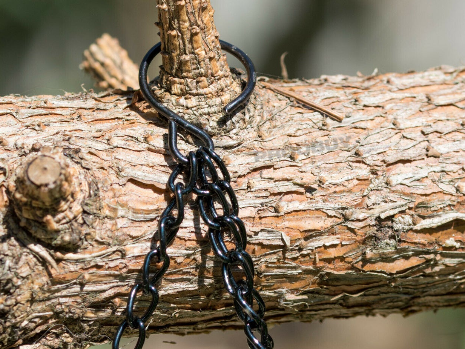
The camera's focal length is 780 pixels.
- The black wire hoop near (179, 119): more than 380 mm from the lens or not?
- no
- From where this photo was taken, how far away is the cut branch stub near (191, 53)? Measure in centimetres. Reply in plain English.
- The camera is separated from the cut branch stub near (191, 53) by 25.3 cm.
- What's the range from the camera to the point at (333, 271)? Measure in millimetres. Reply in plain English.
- The distance between the lens and the point at (333, 271) is 257 mm.
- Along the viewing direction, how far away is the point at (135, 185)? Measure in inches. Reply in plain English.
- In this image, the depth of the point at (135, 185) is roughly 9.6 in.
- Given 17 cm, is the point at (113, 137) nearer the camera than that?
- no
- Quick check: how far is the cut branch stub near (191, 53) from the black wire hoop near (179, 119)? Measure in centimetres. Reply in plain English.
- In the real scene, the cut branch stub near (191, 53) and the black wire hoop near (179, 119) are separated by 2.3 cm, point to point.
